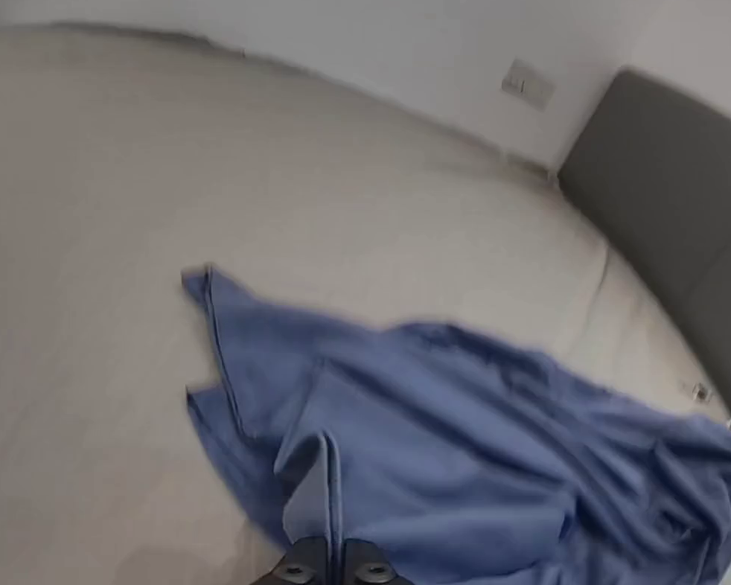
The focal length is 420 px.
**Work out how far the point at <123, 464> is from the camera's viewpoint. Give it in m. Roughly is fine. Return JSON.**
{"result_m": 0.20}

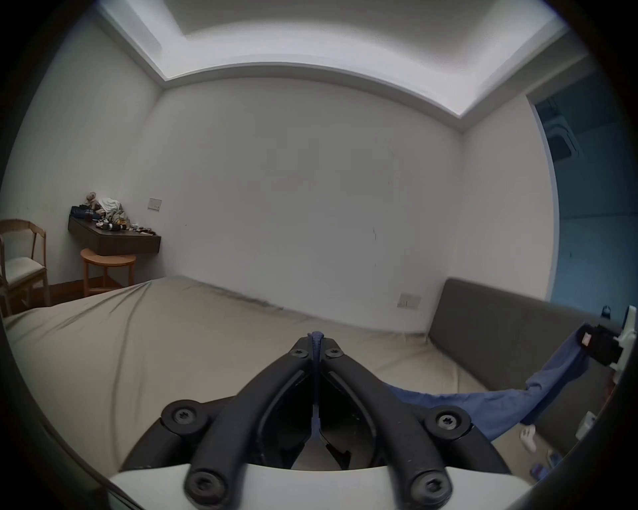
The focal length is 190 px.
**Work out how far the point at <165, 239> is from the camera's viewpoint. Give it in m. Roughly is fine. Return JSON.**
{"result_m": 1.20}

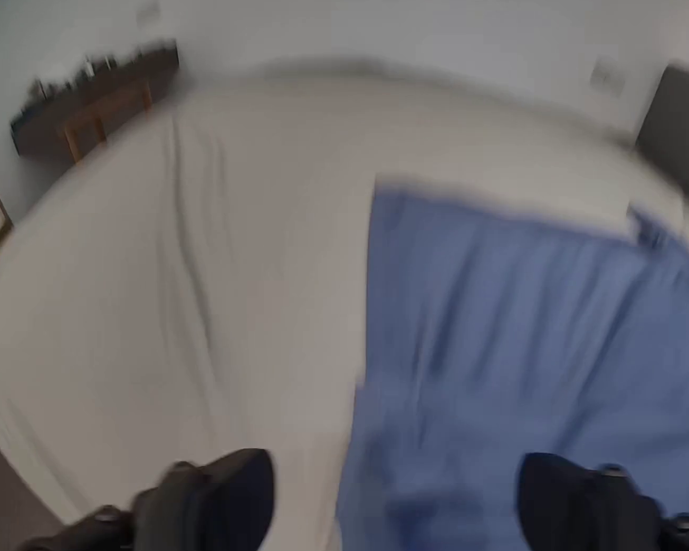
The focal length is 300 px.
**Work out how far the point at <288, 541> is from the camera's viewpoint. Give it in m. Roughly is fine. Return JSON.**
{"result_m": 0.14}

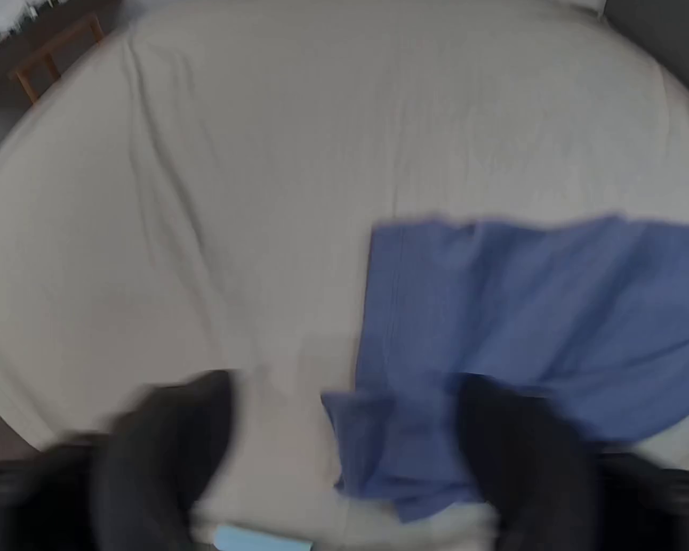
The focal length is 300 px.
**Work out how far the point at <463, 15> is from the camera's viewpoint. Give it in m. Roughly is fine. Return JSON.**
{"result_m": 0.42}

